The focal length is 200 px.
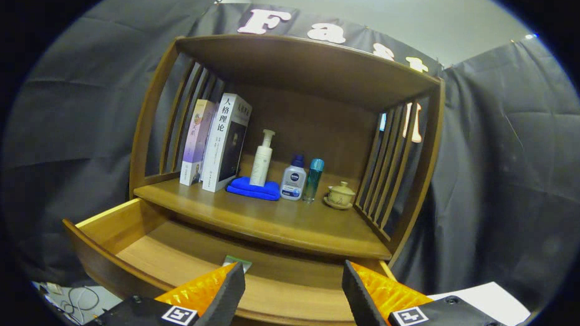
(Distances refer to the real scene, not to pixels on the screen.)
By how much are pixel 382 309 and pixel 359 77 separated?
47.7cm

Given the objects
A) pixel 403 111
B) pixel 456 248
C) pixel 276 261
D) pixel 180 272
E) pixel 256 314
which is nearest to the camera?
pixel 256 314

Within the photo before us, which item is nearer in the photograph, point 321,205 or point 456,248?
point 321,205

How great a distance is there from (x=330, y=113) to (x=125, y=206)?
0.630 m

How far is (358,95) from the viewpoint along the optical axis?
0.528 metres

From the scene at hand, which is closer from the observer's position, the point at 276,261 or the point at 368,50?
the point at 276,261

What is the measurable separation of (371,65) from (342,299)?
0.512 meters

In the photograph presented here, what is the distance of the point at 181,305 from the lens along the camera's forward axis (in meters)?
0.066

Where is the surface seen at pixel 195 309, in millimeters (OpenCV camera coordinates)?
(-48, 78, 65)

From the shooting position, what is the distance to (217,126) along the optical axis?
45.4 centimetres

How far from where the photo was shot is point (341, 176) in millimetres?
645

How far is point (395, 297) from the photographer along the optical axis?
7.4 centimetres

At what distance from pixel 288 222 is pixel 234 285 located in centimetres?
27.4

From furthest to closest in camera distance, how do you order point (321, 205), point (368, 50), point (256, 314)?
point (368, 50) → point (321, 205) → point (256, 314)

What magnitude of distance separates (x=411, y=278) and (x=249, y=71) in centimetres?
123.1

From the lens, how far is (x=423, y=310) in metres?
0.050

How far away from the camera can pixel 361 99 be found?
56.0cm

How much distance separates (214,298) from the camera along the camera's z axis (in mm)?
80

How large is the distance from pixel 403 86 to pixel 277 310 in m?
0.557

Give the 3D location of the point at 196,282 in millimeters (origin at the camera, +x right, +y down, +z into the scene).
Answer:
(-59, 81, 94)

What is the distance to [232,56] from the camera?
1.345ft

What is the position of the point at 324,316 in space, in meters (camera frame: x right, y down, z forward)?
(0.052, 0.275, 0.229)

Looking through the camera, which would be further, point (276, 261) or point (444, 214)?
point (444, 214)
